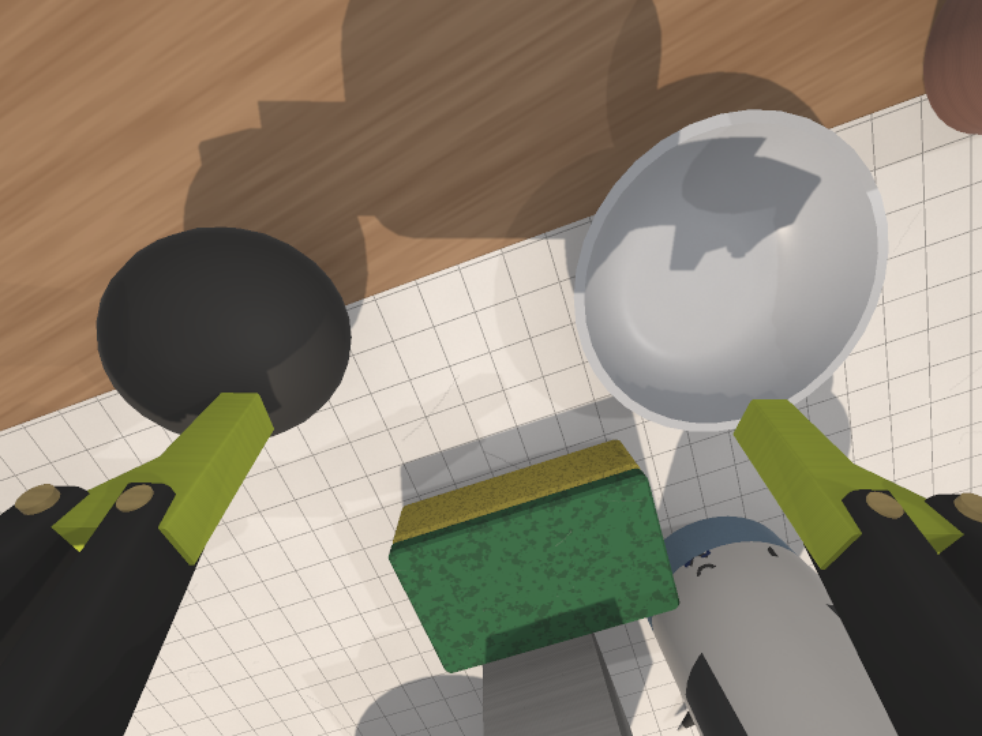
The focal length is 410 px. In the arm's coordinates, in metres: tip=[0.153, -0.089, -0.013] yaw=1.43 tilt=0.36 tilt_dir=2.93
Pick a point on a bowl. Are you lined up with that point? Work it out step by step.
Bowl: pixel (730, 269)
Spot straight below the gripper: (495, 353)
Error right in the image ≈ 0.077 m
Error up in the image ≈ 0.030 m
Image right, in the arm's axes = (cos(yaw), sin(yaw)) = (cos(1.43), sin(1.43)) = (0.140, 0.990)
Image up, in the arm's axes = (-sin(yaw), cos(yaw)) = (-0.990, 0.140)
Move = error right * image right + error up * image up = 0.077 * (0.140, 0.990) + 0.030 * (-0.990, 0.140) = (-0.019, 0.080) m
New position = tip + move = (0.153, -0.089) + (-0.019, 0.080) = (0.134, -0.009) m
Length of the move = sqrt((-0.019)^2 + 0.080^2) = 0.082 m
Lined up (within 0.02 m)? 0.082 >= 0.02, so no
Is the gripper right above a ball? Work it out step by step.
Ball: pixel (222, 327)
Spot straight below the gripper: (495, 353)
Error right in the image ≈ -0.059 m
Error up in the image ≈ 0.020 m
Image right, in the arm's axes = (cos(yaw), sin(yaw)) = (cos(1.43), sin(1.43)) = (0.140, 0.990)
Image up, in the arm's axes = (-sin(yaw), cos(yaw)) = (-0.990, 0.140)
Move = error right * image right + error up * image up = -0.059 * (0.140, 0.990) + 0.020 * (-0.990, 0.140) = (-0.028, -0.056) m
New position = tip + move = (0.153, -0.089) + (-0.028, -0.056) = (0.125, -0.145) m
Length of the move = sqrt((-0.028)^2 + (-0.056)^2) = 0.063 m
Lined up (within 0.02 m)? 0.063 >= 0.02, so no
